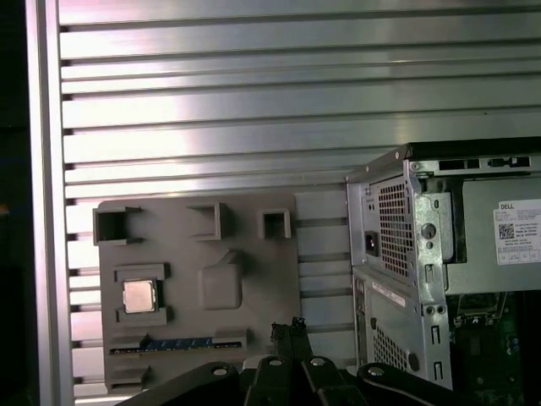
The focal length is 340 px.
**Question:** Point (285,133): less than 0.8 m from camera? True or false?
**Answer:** true

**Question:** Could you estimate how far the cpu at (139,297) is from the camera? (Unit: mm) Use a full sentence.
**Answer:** The distance between the lens and the cpu at (139,297) is 355 mm.

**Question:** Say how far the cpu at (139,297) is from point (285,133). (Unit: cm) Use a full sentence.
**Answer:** Point (285,133) lies at a distance from the cpu at (139,297) of about 24.1 cm.

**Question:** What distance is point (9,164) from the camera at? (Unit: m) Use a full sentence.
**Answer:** Relative to the camera, point (9,164) sits at a depth of 1.214 m.

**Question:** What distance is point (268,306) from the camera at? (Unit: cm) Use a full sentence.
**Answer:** The camera is separated from point (268,306) by 37.2 cm.

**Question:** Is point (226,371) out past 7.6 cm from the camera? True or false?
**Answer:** true

